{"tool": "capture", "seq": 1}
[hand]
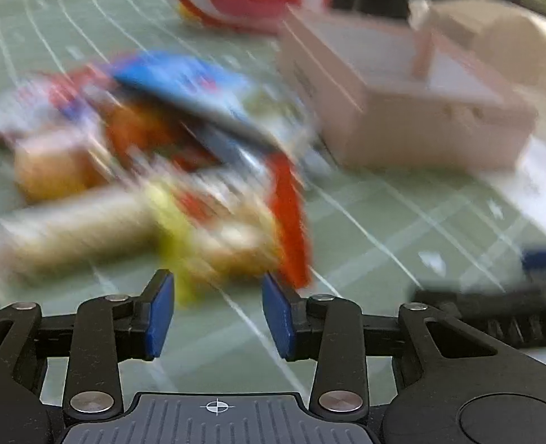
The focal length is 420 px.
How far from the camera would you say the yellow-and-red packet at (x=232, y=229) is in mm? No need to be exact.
206 mm
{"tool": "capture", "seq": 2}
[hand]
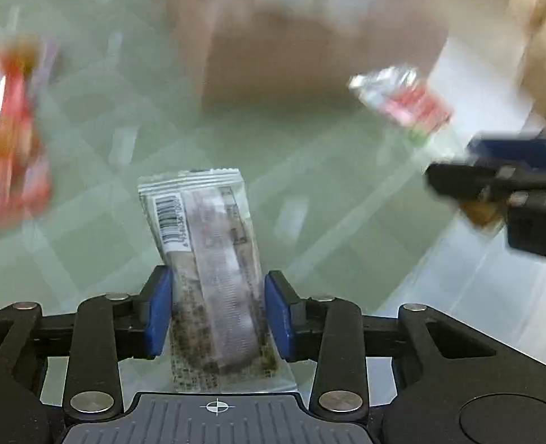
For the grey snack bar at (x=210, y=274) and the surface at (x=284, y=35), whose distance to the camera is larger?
the surface at (x=284, y=35)
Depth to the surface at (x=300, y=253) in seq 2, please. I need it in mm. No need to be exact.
228 mm
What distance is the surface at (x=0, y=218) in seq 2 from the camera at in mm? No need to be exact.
192 mm
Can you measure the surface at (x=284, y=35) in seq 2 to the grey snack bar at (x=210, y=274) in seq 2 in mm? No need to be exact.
169 mm
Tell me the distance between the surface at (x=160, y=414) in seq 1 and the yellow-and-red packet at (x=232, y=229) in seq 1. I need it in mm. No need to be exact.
148 mm
